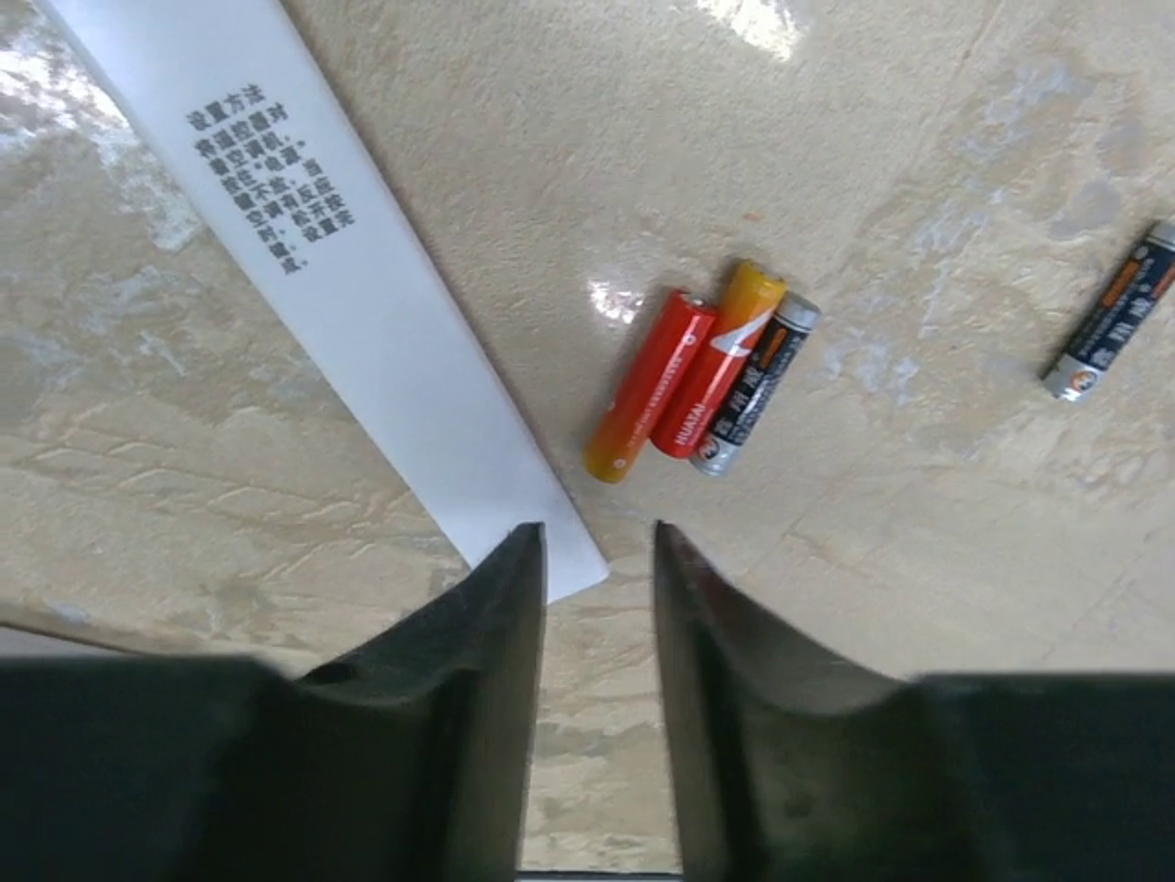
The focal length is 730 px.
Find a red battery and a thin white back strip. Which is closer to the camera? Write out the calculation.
Red battery: at (680, 331), depth ≈ 14.0 cm
Thin white back strip: at (217, 83), depth ≈ 10.9 cm
Depths: 10.9 < 14.0
Closer to the camera: thin white back strip
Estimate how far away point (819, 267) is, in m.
0.148
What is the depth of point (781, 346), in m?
0.146
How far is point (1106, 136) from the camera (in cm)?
14.4
